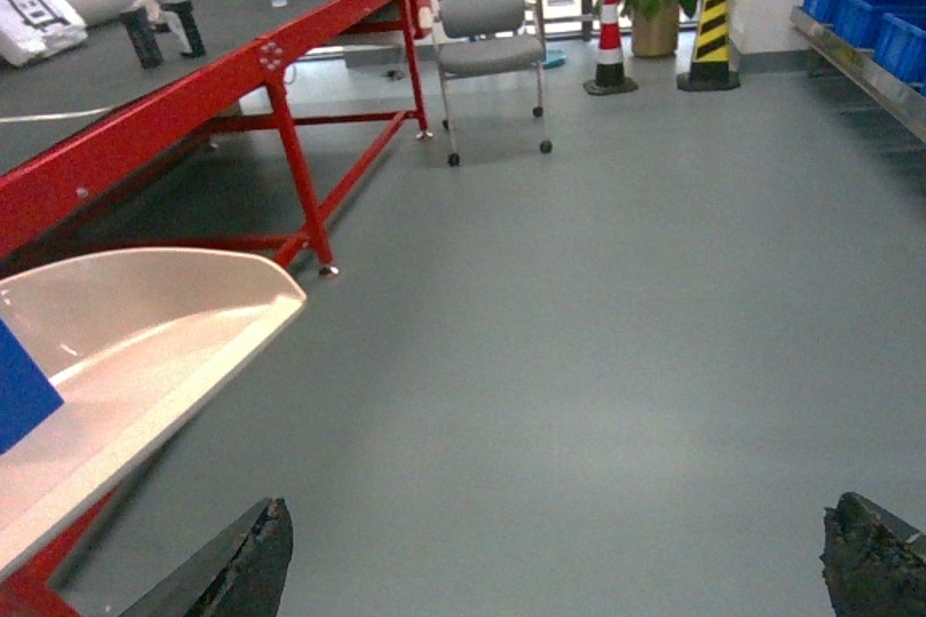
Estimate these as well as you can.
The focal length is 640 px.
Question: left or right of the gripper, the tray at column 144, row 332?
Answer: left

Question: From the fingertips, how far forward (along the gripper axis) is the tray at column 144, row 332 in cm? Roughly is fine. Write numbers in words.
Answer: twenty-six centimetres

